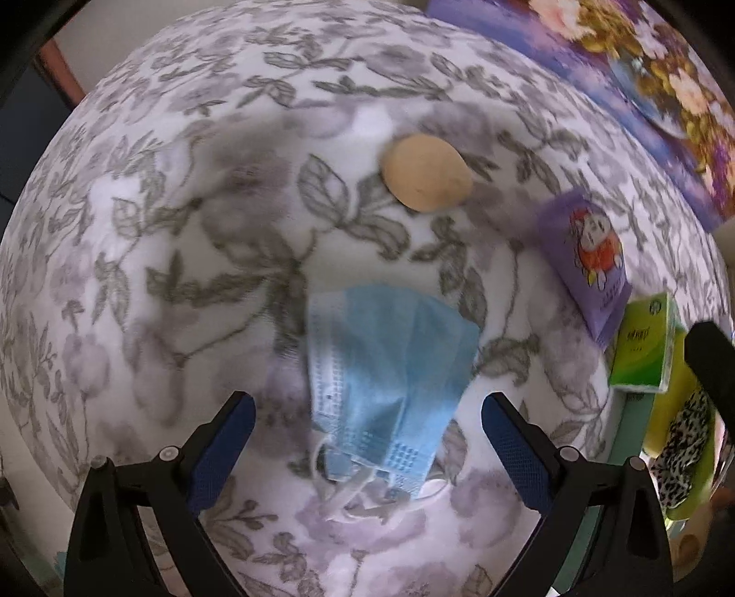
Question: For a two-finger grasp, how wide is the blue face mask seen at (390, 381)?
a) 0.06 meters
b) 0.03 meters
Answer: a

Question: Give the depth of the purple wipes packet seen at (588, 257) relative to the camera.
a) 0.03 meters
b) 0.08 meters
c) 0.12 meters
d) 0.05 meters
Answer: c

Question: How far away from the viewer does the tan sponge puff seen at (427, 172) sit?
a) 0.22 meters
b) 0.05 meters
c) 0.09 meters
d) 0.14 meters
Answer: d

